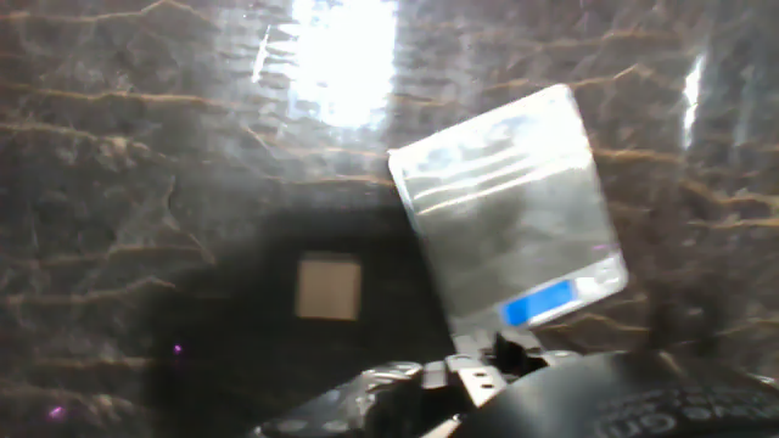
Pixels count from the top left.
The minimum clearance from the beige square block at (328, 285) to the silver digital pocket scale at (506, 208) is 0.043 m.
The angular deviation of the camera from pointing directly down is 8 degrees.
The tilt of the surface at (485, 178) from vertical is 88 degrees.
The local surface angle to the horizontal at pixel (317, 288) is 0 degrees.
